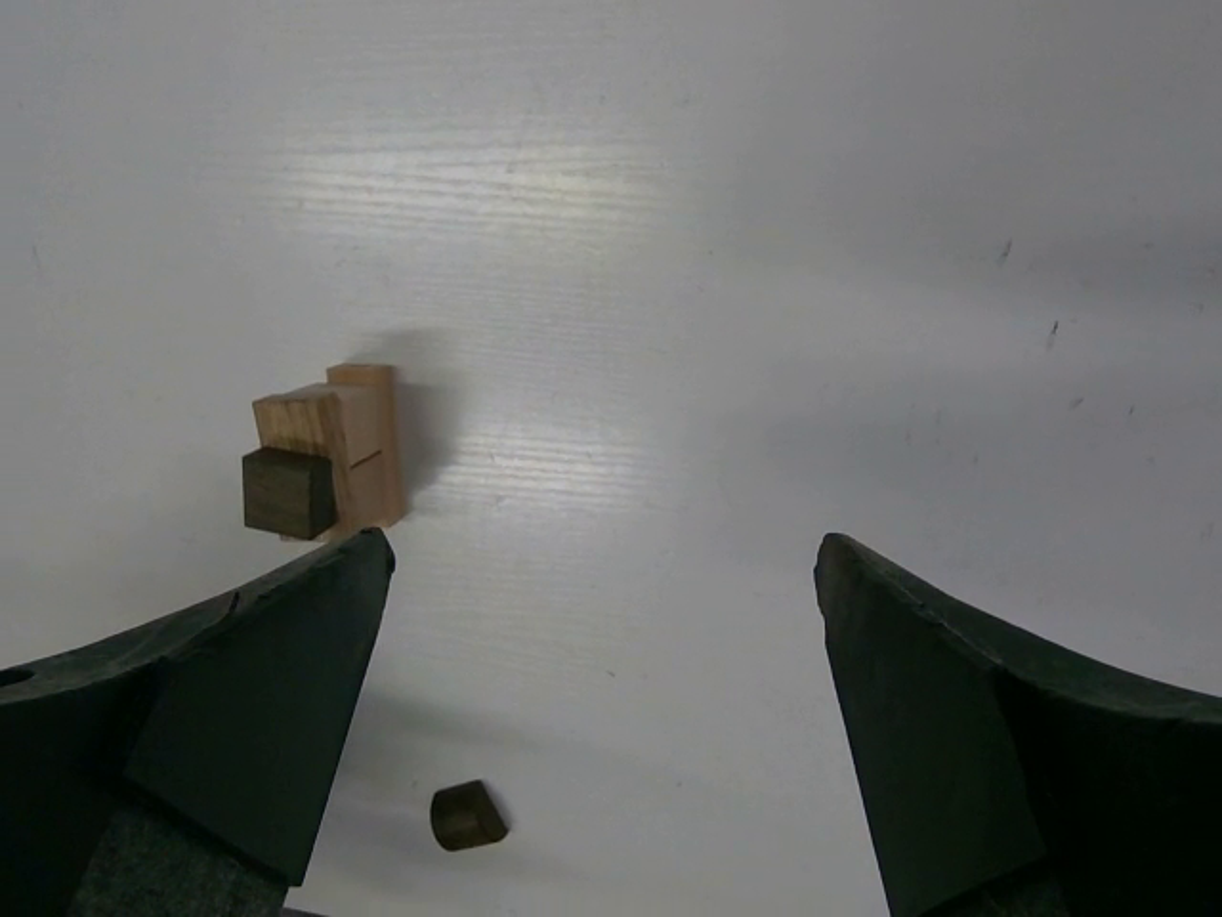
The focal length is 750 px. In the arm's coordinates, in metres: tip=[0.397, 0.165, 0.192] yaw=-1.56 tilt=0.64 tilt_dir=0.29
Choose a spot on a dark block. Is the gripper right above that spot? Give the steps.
Dark block: at (287, 486)
Going straight down, the gripper lands at: (701, 390)
Offset right in the picture ~ -0.147 m
Offset up in the picture ~ -0.028 m
Picture right, in the arm's axes = (cos(yaw), sin(yaw)) = (cos(-1.56), sin(-1.56)) = (0.011, -1.000)
Picture up, in the arm's axes = (-sin(yaw), cos(yaw)) = (1.000, 0.011)
Move = offset right * picture right + offset up * picture up = -0.147 * (0.011, -1.000) + (-0.028) * (1.000, 0.011) = (-0.030, 0.147) m
Goal = tip + move = (0.397, 0.165) + (-0.030, 0.147) = (0.367, 0.312) m
Length of the move = sqrt((-0.030)**2 + 0.147**2) = 0.150 m
Lined up (within 0.02 m)? 0.150 >= 0.02, so no
